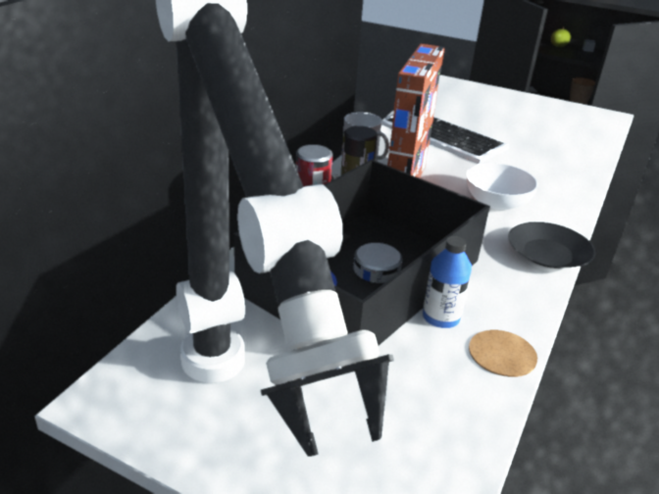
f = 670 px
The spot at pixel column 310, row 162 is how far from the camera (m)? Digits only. 1.34
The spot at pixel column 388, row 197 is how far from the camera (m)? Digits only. 1.34
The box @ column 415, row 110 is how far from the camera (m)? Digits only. 1.30
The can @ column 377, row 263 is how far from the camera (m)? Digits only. 1.18
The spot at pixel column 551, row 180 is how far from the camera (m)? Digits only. 1.56
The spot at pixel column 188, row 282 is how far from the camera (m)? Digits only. 0.91
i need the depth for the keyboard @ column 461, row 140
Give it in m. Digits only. 1.68
